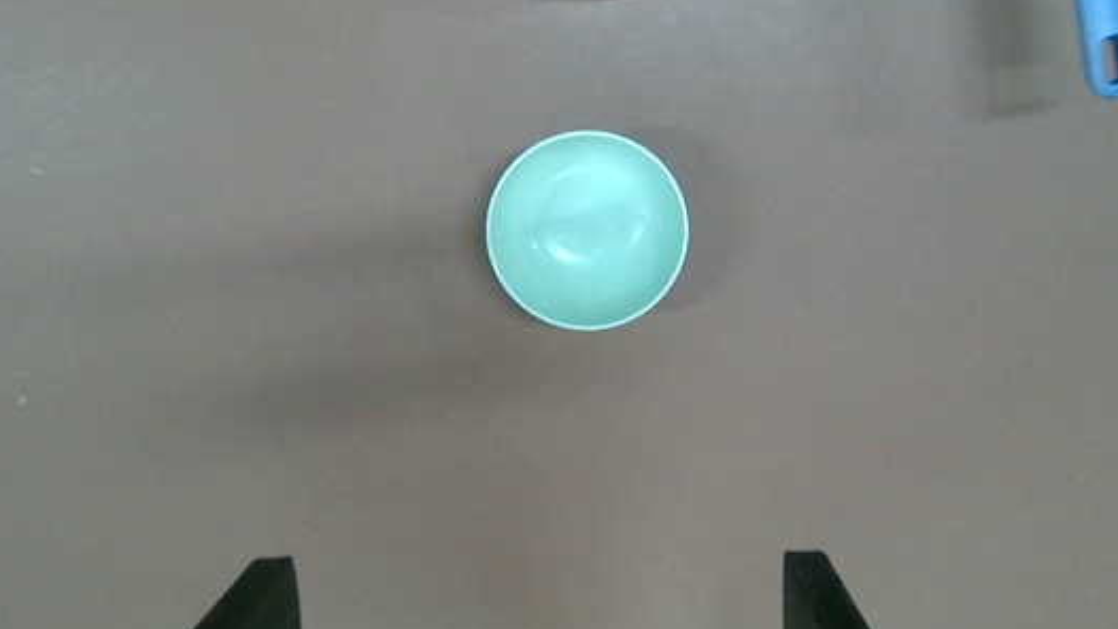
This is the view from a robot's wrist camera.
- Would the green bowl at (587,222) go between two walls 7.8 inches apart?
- Yes.
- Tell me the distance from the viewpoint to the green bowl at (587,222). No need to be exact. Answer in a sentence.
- The green bowl at (587,222) lies at roughly 58 centimetres from the camera.
